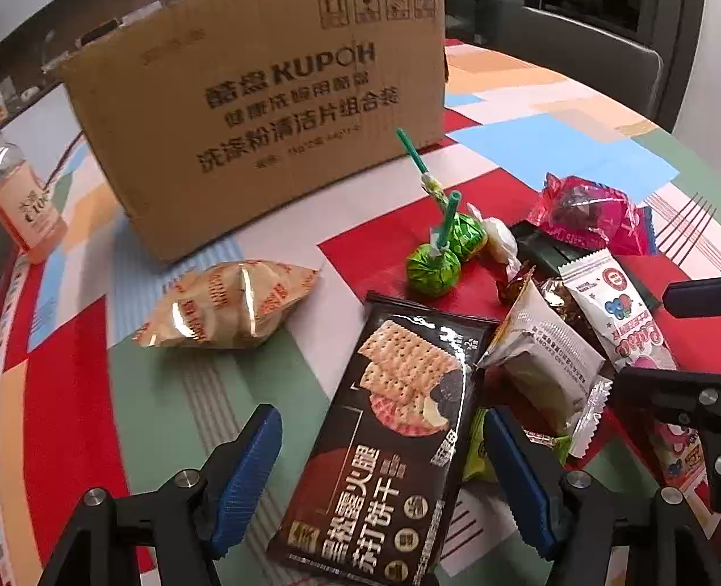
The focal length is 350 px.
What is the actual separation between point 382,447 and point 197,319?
0.093 meters

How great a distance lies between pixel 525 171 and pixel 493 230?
0.342ft

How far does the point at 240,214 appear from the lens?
209mm

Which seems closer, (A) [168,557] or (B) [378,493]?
(A) [168,557]

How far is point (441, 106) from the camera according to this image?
0.232 meters

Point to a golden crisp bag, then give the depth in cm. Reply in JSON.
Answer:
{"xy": [227, 306], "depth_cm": 13.8}

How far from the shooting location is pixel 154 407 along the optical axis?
146 millimetres

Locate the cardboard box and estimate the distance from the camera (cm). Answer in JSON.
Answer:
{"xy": [267, 121], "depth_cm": 17.7}

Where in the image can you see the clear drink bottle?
(17, 184)

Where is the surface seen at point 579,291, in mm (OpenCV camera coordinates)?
(95, -2, 131)

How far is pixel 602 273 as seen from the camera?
0.136 metres

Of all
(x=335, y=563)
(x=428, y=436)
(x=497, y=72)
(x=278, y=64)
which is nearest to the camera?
(x=335, y=563)

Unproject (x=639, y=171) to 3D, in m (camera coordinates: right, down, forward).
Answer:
(0.258, -0.122, 0.236)

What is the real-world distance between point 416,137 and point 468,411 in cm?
20.3

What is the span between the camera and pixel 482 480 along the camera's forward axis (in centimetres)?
11.1

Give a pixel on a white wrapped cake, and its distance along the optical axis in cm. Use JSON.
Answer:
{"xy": [545, 365], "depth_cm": 11.0}

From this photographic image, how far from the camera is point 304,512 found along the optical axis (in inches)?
3.88

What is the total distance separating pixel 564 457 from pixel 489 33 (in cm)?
193.3

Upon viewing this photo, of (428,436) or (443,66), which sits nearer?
(428,436)

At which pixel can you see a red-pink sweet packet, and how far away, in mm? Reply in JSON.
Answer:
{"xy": [585, 206], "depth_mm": 154}

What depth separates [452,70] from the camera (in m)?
0.419

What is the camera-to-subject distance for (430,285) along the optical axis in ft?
0.516
